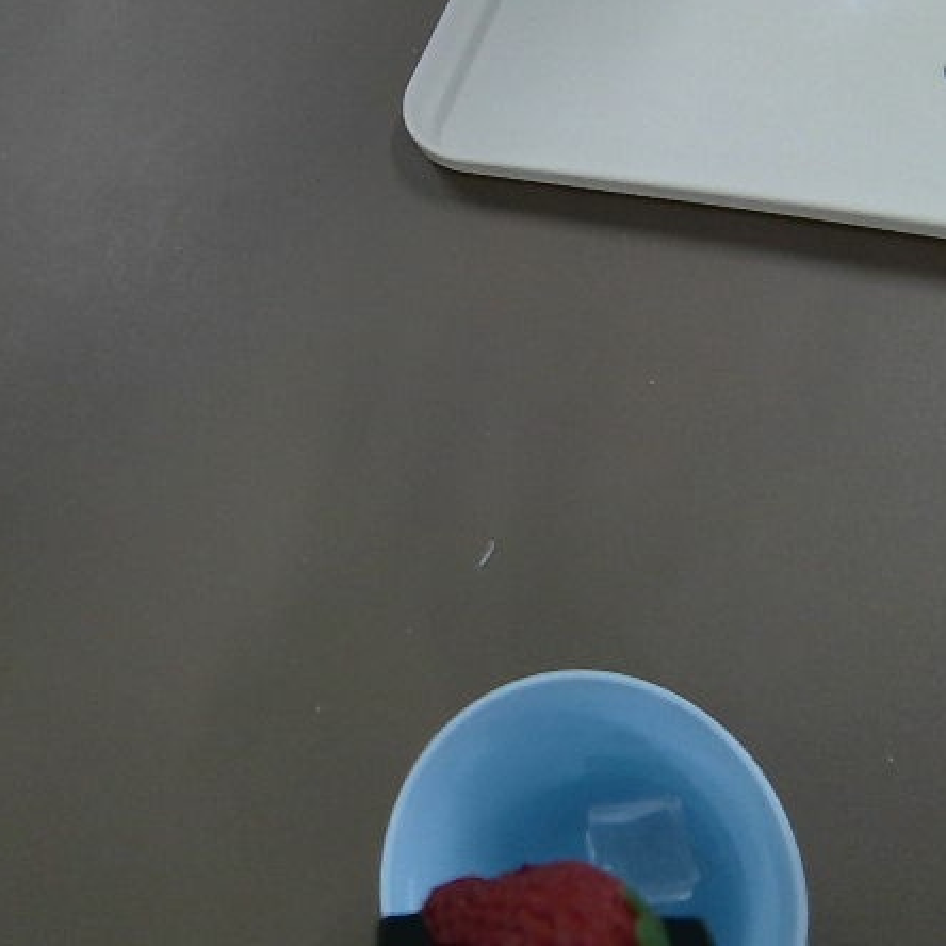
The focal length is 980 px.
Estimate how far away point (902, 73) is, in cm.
34.9
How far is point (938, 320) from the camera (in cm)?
30.5
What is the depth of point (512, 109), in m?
0.380
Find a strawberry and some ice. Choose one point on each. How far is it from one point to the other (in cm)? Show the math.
Strawberry: pixel (567, 902), depth ≈ 13.6 cm
Ice: pixel (638, 838), depth ≈ 23.3 cm
Gap in the image plane ≈ 4.1 cm
Depth gap = 23.3 - 13.6 = 9.7 cm
Distance = √(gap in the image plane² + depth gap²) = √(4.1² + 9.7²) = 10.5 cm
